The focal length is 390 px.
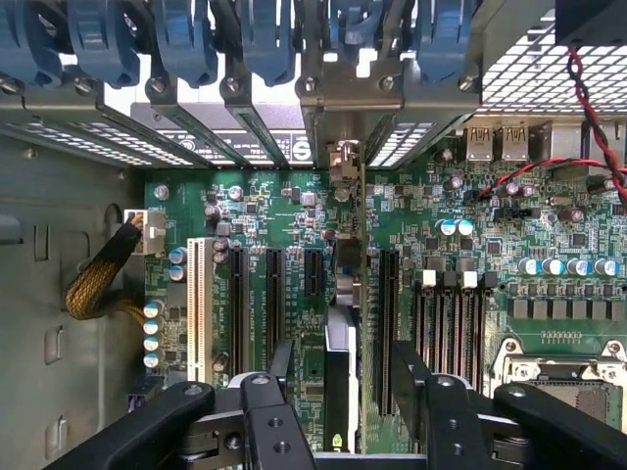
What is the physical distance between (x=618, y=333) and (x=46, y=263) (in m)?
0.282

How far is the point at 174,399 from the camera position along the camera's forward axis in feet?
0.322

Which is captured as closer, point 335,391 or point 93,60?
point 93,60

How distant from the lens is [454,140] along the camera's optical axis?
0.200 metres

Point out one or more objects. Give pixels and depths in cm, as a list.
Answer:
- gpu (340, 323): 14.6 cm

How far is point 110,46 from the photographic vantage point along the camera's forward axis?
0.090m

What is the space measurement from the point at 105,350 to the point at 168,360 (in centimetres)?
3.4

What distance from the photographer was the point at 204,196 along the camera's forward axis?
8.47 inches

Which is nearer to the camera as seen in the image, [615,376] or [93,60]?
[93,60]

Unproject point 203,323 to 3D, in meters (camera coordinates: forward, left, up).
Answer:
(0.203, 0.058, -0.044)

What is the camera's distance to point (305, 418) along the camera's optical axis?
0.706 ft

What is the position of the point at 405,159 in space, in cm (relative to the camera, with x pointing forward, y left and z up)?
(17.7, -4.2, 3.7)

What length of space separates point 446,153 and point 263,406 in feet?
0.517

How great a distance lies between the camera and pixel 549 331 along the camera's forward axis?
0.686 ft

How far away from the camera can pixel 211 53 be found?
9.4 cm

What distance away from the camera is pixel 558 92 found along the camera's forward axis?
14.4 cm

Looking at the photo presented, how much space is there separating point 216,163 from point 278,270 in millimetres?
66
